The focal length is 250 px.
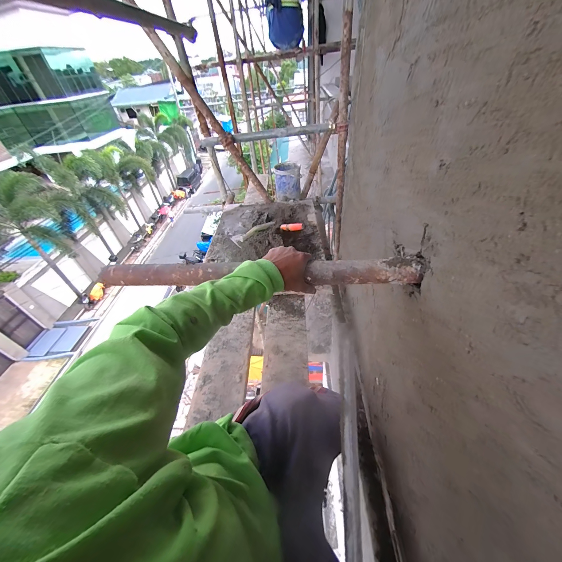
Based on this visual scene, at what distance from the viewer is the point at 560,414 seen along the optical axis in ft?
0.676

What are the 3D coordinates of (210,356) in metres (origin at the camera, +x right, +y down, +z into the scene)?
(-0.234, 0.250, 0.821)

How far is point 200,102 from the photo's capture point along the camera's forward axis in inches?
50.74

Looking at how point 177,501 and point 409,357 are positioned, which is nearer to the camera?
point 177,501

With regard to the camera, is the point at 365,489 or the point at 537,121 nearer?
the point at 537,121

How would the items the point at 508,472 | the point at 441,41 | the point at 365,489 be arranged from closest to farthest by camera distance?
1. the point at 508,472
2. the point at 441,41
3. the point at 365,489

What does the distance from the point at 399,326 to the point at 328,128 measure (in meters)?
1.329

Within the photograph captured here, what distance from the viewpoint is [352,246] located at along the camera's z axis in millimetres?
946

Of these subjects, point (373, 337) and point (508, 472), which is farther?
point (373, 337)

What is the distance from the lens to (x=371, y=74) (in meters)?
0.630

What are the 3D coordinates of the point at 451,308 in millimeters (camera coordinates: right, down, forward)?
(238, 38, 343)

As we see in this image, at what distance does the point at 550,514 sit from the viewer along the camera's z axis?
21.6cm

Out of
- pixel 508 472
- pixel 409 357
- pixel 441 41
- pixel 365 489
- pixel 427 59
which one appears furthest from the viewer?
pixel 365 489

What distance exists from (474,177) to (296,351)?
65.7cm

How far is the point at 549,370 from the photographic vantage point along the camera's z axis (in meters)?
0.212

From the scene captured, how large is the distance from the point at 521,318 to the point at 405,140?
36.7 cm

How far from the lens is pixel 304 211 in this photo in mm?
1495

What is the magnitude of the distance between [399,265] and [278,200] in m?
1.285

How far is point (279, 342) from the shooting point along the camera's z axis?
33.66 inches

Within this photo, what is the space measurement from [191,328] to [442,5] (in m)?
0.552

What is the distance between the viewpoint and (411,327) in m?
0.474

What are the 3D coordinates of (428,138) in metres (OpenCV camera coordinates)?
(0.228, -0.220, 0.380)

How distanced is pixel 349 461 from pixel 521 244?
289 mm
